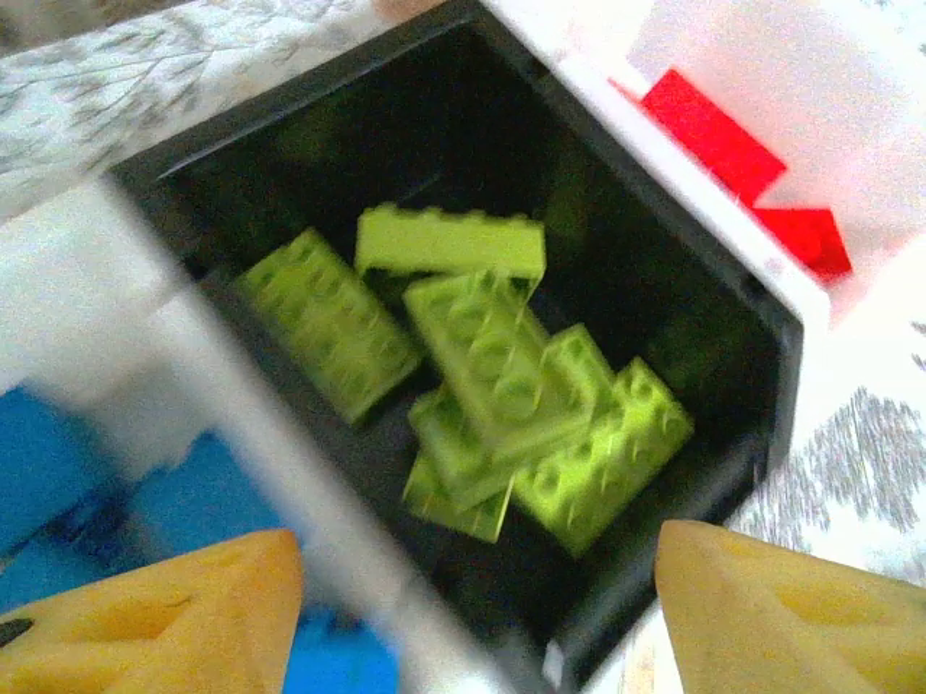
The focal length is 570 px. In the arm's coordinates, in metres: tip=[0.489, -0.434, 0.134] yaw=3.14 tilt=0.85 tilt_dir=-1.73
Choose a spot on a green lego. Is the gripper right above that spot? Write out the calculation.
Green lego: at (349, 346)
Spot straight below the gripper: (456, 558)
Gap right in the image ≈ -0.028 m
Gap up in the image ≈ 0.067 m
Image right, in the arm's axes = (cos(yaw), sin(yaw)) = (cos(3.14), sin(3.14)) = (-1.000, 0.002)
Image up, in the arm's axes = (-sin(yaw), cos(yaw)) = (-0.002, -1.000)
Move = gap right × image right + gap up × image up = -0.028 × (-1.000, 0.002) + 0.067 × (-0.002, -1.000) = (0.028, -0.067) m
Goal = tip + move = (0.489, -0.434) + (0.028, -0.067) = (0.517, -0.501) m
Length of the move = √(0.028² + (-0.067)²) = 0.073 m
Lined up (within 0.02 m)? 0.073 ≥ 0.02, so no
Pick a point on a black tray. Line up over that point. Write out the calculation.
Black tray: at (442, 114)
Spot straight below the gripper: (456, 558)
Gap right in the image ≈ -0.001 m
Gap up in the image ≈ 0.146 m
Image right, in the arm's axes = (cos(yaw), sin(yaw)) = (cos(3.14), sin(3.14)) = (-1.000, 0.002)
Image up, in the arm's axes = (-sin(yaw), cos(yaw)) = (-0.002, -1.000)
Move = gap right × image right + gap up × image up = -0.001 × (-1.000, 0.002) + 0.146 × (-0.002, -1.000) = (0.001, -0.146) m
Goal = tip + move = (0.489, -0.434) + (0.001, -0.146) = (0.490, -0.580) m
Length of the move = √(0.001² + (-0.146)²) = 0.146 m
Lined up before the move (within 0.02 m)? 0.146 ≥ 0.02, so no
